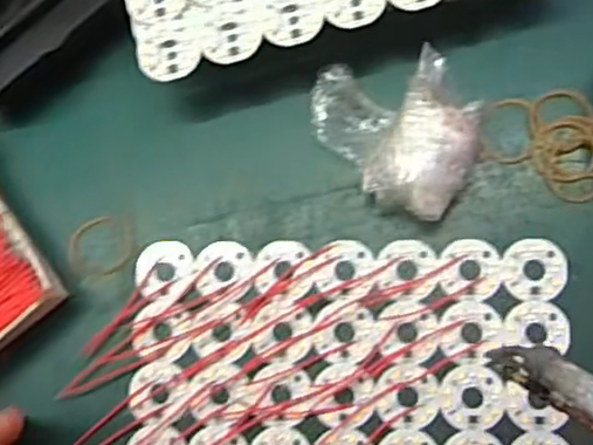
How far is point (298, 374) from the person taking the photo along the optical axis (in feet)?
1.131

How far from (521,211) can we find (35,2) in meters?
0.284

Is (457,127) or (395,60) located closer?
(457,127)

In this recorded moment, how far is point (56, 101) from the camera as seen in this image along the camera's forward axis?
411 mm

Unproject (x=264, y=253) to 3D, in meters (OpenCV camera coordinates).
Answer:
(-0.015, 0.017, 0.362)

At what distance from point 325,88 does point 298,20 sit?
0.036 metres

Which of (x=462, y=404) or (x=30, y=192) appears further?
(x=30, y=192)

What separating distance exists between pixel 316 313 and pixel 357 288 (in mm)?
24

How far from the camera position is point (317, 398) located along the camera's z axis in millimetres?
340

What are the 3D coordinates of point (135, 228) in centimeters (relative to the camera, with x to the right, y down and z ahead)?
(-8.4, 0.4, 37.8)

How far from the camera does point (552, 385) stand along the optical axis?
0.827 feet

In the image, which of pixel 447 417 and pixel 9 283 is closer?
pixel 447 417

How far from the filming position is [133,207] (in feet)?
1.257

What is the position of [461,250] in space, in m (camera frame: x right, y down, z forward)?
(0.082, 0.014, 0.348)

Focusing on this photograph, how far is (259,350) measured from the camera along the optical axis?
0.351 metres

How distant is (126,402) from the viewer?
35.6cm

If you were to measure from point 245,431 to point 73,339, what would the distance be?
0.341ft

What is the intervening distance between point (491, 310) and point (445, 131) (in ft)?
0.291

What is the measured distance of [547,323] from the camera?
0.333 meters

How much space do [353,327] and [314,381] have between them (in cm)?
3.3

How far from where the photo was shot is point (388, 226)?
35.7 cm
